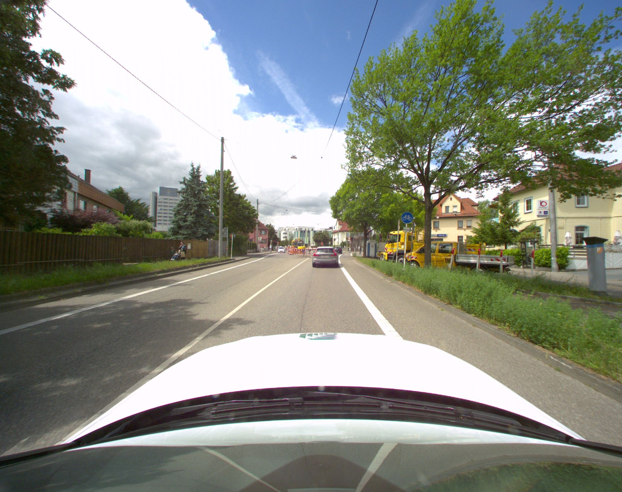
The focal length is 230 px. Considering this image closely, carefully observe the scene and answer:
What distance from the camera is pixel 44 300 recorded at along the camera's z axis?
260cm

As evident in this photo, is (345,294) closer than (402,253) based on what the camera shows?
Yes

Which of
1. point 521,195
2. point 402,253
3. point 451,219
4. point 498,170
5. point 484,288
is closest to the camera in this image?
point 484,288

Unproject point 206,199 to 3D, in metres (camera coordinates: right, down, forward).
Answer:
(-12.53, -5.16, 26.71)

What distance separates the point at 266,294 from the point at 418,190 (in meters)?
11.5

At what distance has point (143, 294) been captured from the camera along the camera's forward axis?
747 cm

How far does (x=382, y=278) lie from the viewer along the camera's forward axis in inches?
420

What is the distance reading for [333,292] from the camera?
24.5ft

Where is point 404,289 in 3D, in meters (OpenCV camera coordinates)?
(3.02, 1.51, 7.87)

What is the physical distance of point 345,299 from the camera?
6548 mm

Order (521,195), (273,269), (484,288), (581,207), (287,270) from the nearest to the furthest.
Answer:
(484,288), (287,270), (273,269), (581,207), (521,195)

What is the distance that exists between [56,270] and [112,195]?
125 ft

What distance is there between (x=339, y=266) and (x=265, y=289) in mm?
9436

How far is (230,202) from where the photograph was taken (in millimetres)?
31844

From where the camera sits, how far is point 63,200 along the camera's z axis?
9.74 metres

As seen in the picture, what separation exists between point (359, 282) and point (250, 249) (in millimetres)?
41673

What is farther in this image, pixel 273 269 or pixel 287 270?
pixel 273 269

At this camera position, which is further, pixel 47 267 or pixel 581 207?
pixel 581 207

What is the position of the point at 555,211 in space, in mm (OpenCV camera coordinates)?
(16713, -2267, 16193)

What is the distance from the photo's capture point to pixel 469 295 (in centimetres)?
494

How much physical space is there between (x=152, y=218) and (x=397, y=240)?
35.4 meters

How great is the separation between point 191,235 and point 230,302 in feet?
73.3

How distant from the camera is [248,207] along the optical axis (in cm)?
3410
